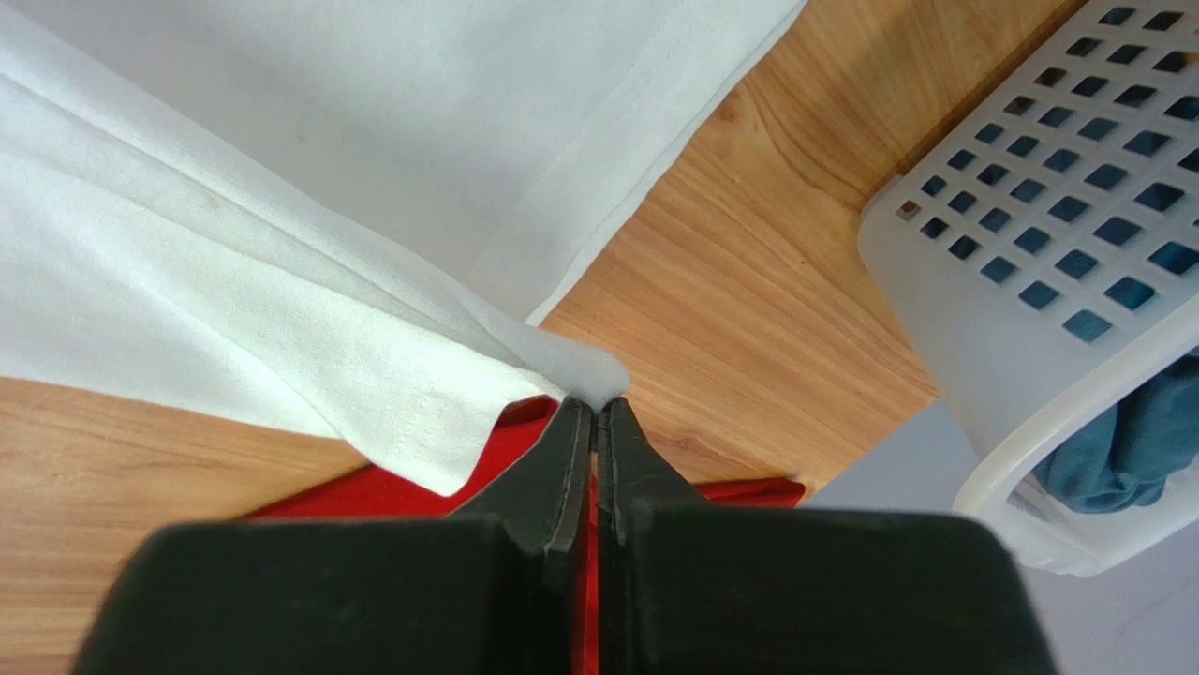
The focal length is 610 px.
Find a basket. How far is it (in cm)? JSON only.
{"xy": [1030, 237], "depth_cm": 15.7}
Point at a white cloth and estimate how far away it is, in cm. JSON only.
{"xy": [476, 125], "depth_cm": 14.8}
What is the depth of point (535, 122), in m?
0.152
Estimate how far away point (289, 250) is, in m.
0.146
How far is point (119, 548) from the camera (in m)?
0.198
